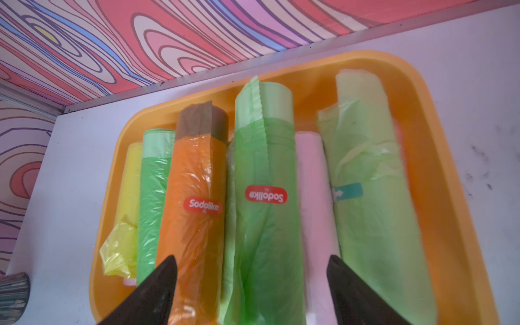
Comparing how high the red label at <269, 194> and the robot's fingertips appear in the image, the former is higher.
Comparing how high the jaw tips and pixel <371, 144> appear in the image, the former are lower.
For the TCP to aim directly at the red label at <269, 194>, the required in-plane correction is 1.1cm to the right and 2.2cm up.
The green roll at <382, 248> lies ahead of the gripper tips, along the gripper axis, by 1.8cm.
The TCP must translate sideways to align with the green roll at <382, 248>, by 8.2cm to the right.
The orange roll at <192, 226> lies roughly 5.3cm from the fingertips.
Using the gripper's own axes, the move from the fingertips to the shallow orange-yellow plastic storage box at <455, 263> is 13.4cm to the right, 2.1cm down and 1.8cm forward.
